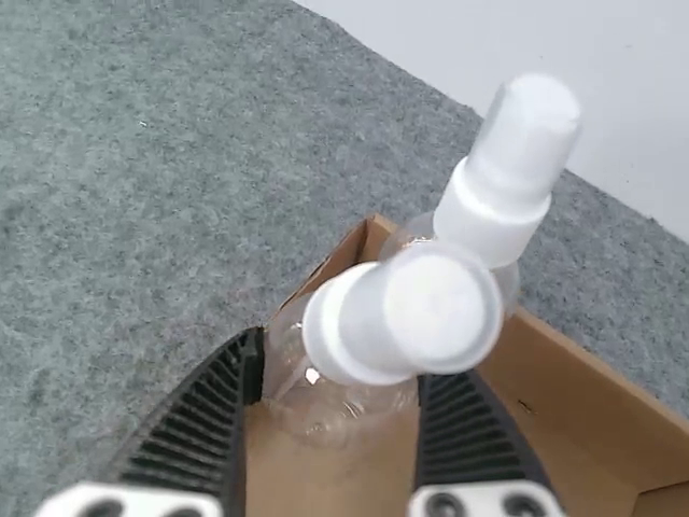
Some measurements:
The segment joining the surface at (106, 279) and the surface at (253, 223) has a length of 0.092 m.
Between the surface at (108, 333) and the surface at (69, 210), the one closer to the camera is the surface at (108, 333).
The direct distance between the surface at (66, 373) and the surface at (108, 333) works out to 0.027 m.
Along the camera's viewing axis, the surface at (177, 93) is 0.362 m out.
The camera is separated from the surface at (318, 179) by 0.348 m.
